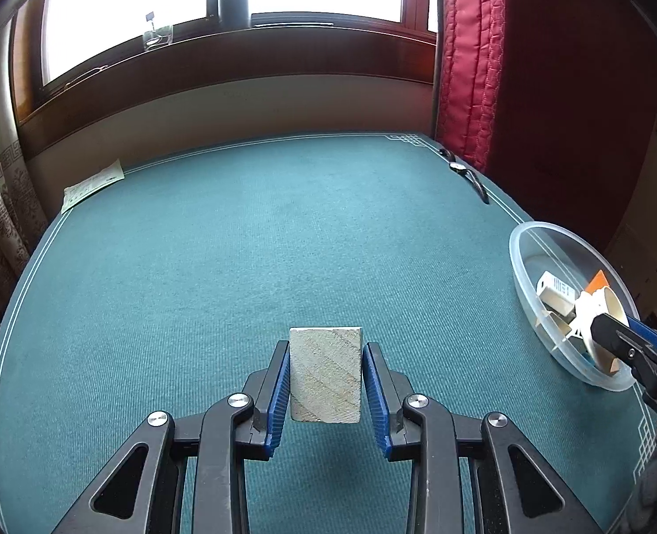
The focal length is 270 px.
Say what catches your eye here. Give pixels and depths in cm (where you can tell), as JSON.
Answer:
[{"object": "wooden sill", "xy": [236, 62], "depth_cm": 40.5}, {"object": "green table", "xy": [236, 243], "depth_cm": 25.8}, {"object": "clear bowl", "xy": [520, 247]}, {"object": "window", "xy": [220, 4]}]

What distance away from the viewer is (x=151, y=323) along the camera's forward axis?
0.187 metres

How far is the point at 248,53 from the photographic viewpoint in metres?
0.399

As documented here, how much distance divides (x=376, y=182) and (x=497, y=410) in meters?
0.308

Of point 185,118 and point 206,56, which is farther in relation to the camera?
point 185,118

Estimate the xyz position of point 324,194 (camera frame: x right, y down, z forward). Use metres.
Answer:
(-0.005, -0.089, 0.327)

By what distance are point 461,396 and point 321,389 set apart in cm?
11.7

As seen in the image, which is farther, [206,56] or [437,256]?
[206,56]

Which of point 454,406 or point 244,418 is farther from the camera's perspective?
point 454,406

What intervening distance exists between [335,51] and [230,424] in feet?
2.049

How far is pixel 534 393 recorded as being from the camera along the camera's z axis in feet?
0.500

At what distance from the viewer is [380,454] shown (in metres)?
0.132

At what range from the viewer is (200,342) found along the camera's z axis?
0.180 m

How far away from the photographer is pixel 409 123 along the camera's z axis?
22.77 inches

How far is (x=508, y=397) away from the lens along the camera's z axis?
0.154 m

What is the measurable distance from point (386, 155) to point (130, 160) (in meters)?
0.535

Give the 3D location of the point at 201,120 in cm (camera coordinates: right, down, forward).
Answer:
(-25.9, -30.4, 45.8)

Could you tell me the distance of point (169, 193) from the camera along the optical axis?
13.01 inches
